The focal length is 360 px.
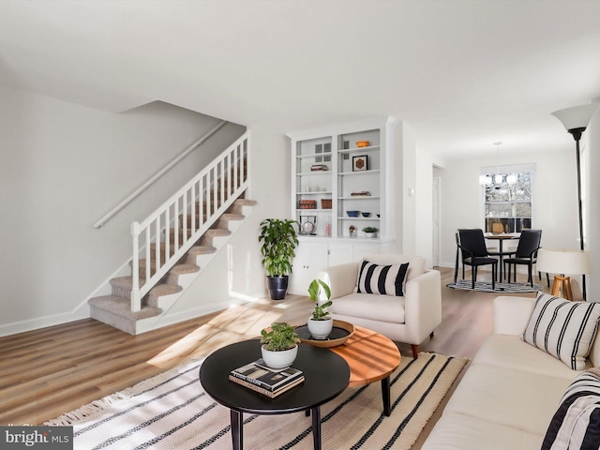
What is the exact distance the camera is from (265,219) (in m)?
5.39

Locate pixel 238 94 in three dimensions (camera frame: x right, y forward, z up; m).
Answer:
(-0.66, 3.86, 1.40)

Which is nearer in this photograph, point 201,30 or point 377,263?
point 201,30

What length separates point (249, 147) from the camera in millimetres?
5168

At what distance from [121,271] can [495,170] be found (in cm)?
744

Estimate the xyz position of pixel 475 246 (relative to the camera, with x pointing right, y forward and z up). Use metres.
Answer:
(3.10, 6.34, -0.37)

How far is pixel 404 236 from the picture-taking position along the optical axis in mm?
4996

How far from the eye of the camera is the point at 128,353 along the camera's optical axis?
121 inches

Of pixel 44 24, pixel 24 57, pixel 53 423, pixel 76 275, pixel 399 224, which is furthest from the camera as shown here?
pixel 399 224

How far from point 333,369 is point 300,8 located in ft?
7.01

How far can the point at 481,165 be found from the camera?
789 centimetres

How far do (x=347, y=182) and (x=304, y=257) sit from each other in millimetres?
1307

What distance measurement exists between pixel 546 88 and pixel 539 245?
145 inches

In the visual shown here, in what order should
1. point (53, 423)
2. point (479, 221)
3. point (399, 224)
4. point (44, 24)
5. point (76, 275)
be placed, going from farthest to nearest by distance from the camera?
1. point (479, 221)
2. point (399, 224)
3. point (76, 275)
4. point (44, 24)
5. point (53, 423)

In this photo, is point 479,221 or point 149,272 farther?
point 479,221

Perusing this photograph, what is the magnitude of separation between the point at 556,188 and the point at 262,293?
6.14 metres

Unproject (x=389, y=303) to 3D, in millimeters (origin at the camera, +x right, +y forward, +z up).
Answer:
(759, 3049, -663)

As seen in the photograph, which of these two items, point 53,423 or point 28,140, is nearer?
point 53,423

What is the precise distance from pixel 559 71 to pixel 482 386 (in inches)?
122

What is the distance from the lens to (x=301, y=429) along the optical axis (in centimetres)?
194

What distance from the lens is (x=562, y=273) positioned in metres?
2.26

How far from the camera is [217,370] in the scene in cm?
176

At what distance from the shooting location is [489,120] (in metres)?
4.90
